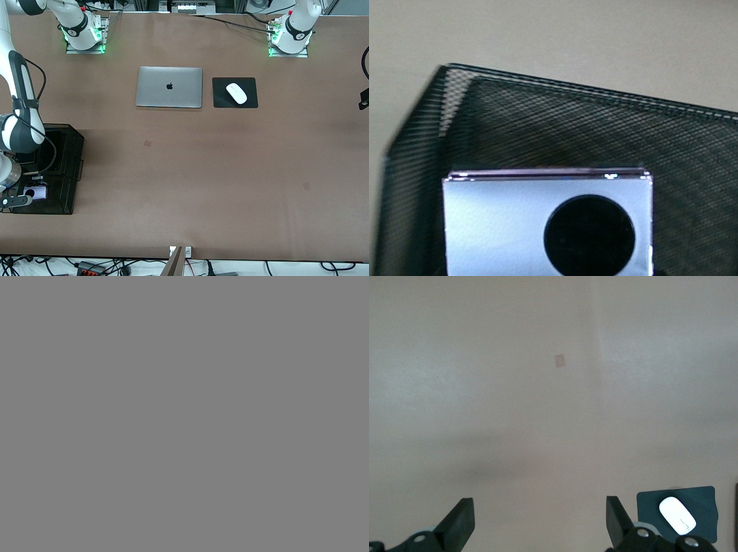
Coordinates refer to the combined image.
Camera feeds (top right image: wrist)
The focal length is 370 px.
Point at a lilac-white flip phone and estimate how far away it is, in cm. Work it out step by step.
Position in the image: (511, 232)
Edges: (446, 271), (653, 271)
Size in pixels = 653 - 446 = 207 px
Actual size ≈ 7.7 cm
Distance = focal length · actual size / size in pixels = 370 · 7.7 / 207 = 13.8 cm
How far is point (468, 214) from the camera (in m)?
0.14
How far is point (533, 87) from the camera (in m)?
0.28
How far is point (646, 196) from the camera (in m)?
0.14
